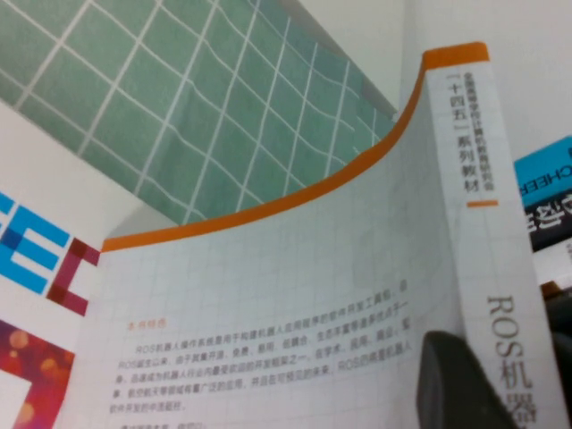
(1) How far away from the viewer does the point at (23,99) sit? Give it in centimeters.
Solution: 31.2 cm
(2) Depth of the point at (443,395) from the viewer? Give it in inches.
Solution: 3.4 in
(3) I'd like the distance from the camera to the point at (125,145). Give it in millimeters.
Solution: 357 mm
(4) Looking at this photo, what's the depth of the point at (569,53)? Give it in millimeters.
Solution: 487 mm
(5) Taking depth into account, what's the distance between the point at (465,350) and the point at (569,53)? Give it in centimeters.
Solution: 48.0 cm
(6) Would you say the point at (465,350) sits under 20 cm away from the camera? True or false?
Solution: true
